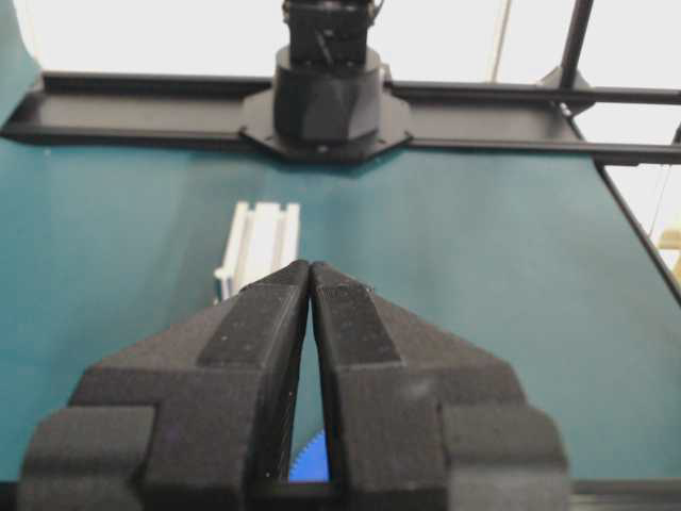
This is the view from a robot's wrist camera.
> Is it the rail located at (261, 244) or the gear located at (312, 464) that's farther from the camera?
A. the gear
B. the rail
B
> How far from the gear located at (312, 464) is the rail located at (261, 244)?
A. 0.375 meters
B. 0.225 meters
B
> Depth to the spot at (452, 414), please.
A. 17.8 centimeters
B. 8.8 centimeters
B
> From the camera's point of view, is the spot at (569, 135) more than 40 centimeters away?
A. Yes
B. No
A
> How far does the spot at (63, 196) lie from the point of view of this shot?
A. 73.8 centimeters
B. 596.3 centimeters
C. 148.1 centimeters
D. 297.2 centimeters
A
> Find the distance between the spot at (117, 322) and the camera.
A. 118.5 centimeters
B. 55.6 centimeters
B
